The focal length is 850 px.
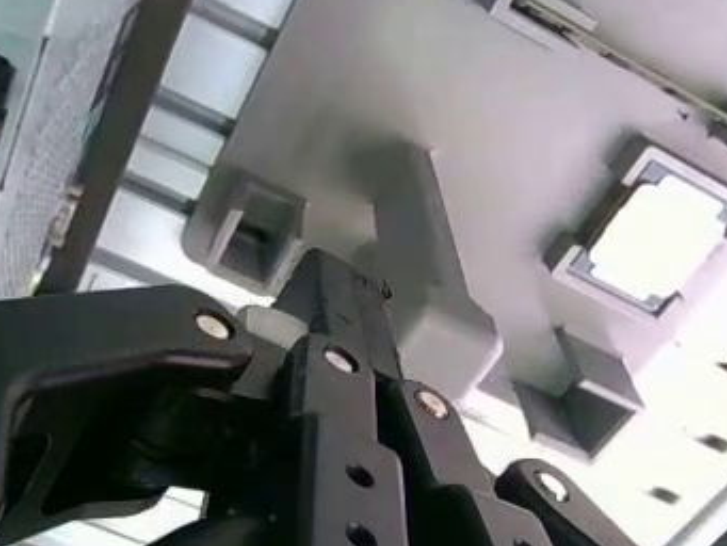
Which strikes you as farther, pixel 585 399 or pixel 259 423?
pixel 585 399

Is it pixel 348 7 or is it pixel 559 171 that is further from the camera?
pixel 559 171

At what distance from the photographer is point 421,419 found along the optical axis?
0.408ft

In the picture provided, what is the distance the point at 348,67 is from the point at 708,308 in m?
0.200

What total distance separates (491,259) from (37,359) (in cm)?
30.2

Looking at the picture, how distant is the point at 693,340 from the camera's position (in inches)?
16.11

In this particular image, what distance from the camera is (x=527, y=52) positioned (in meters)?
0.336

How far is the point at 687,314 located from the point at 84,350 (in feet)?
1.145

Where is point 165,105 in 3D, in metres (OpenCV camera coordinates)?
(-0.081, -0.068, 0.343)

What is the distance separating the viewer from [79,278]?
0.358m

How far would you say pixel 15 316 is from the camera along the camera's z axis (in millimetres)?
93

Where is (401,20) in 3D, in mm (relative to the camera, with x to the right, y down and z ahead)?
(14, -94, 328)

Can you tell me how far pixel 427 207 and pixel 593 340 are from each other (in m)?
0.146

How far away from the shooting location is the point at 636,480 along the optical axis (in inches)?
17.65

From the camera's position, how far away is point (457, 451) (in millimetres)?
121

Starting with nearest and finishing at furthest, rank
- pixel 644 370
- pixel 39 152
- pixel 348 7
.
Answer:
pixel 39 152, pixel 348 7, pixel 644 370

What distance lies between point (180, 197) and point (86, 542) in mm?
219

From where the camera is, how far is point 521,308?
38.9cm

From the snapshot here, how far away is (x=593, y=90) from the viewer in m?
0.345

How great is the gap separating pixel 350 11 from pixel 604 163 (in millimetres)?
120

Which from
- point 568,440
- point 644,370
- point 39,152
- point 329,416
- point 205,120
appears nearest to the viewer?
point 329,416

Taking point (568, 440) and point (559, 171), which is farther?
point (568, 440)

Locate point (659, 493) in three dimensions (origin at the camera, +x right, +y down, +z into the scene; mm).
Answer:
(157, 118, 457)
